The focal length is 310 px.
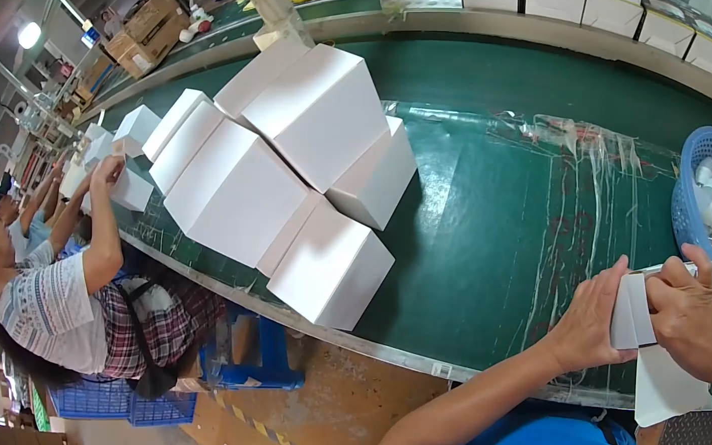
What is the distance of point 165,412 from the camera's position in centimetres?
119.7

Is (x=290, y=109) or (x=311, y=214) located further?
(x=311, y=214)

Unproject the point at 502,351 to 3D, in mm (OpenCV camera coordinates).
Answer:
(180, 162, 331)

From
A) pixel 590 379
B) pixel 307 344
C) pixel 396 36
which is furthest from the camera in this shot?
pixel 307 344

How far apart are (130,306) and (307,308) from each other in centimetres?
62.9

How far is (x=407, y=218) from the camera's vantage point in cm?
44.6

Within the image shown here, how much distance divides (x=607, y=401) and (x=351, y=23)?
2.933 feet

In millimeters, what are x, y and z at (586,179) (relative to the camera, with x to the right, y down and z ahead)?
(344, -71, 368)

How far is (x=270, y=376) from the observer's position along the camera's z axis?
1057 millimetres

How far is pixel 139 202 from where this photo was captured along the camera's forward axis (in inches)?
26.55

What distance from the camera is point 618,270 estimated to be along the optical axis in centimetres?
22.9

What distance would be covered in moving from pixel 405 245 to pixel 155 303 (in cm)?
68.0

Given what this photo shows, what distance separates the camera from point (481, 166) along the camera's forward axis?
16.99 inches

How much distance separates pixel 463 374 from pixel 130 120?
3.746ft

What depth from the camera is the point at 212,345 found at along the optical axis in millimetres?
835

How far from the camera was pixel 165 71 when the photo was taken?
1.041 m

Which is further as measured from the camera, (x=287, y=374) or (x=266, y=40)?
(x=287, y=374)

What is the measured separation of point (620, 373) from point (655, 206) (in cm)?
26.5

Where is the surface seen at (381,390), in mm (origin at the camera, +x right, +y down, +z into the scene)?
(84, 660, 1089)

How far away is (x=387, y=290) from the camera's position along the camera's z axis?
1.359 ft

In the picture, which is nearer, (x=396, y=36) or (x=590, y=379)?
(x=590, y=379)

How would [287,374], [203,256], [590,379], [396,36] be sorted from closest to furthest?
[590,379] → [203,256] → [396,36] → [287,374]

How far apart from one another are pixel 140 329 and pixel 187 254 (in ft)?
0.892
